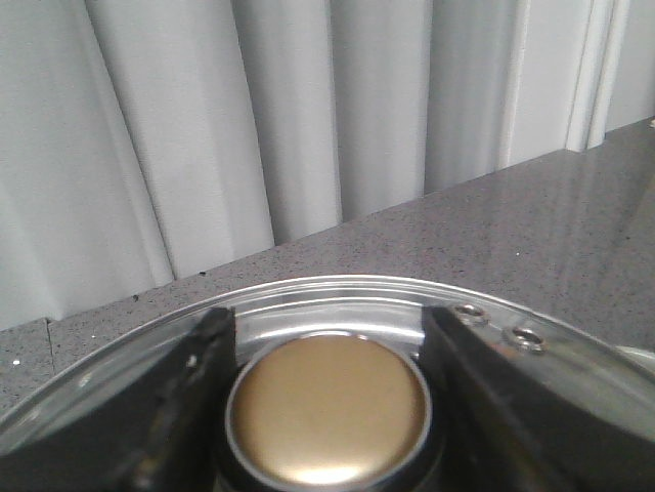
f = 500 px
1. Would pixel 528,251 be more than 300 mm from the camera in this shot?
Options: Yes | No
Yes
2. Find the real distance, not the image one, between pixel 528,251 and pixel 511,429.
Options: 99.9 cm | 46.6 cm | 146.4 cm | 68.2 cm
46.6 cm
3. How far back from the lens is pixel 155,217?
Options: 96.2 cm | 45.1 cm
45.1 cm
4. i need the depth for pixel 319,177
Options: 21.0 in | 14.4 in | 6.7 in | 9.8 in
21.0 in
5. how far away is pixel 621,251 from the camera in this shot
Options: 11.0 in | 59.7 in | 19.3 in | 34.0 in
19.3 in
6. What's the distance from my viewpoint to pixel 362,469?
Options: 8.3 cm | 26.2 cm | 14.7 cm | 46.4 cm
8.3 cm
